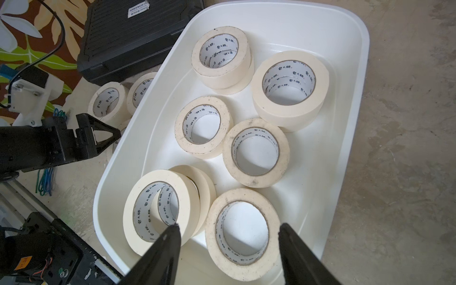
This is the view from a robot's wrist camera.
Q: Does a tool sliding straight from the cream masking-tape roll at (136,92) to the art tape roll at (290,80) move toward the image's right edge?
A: yes
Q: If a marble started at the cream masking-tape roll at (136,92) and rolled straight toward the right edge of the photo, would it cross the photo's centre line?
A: yes
